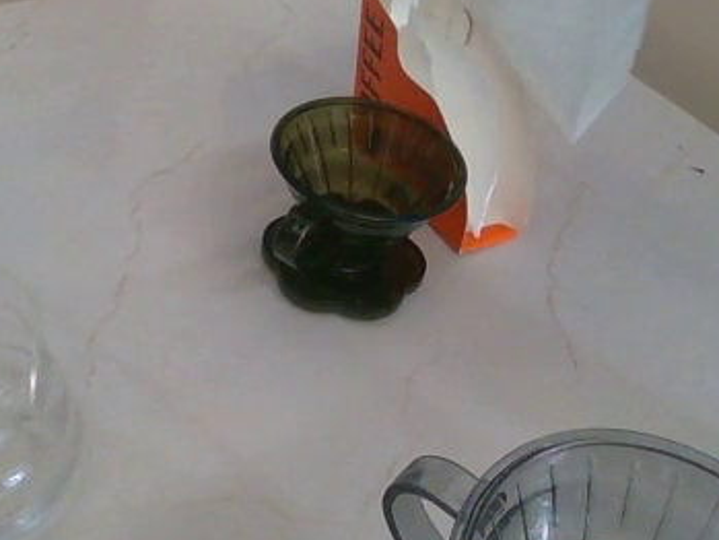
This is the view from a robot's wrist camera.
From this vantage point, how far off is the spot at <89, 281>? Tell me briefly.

That's 44.0 cm.

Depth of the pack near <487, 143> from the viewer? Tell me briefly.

Looks like 49.2 cm.

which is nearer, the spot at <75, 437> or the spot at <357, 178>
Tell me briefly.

The nearer one is the spot at <75, 437>.

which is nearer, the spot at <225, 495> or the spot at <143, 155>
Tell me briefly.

the spot at <225, 495>

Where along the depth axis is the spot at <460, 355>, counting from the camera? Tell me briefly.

45.7 cm or so.

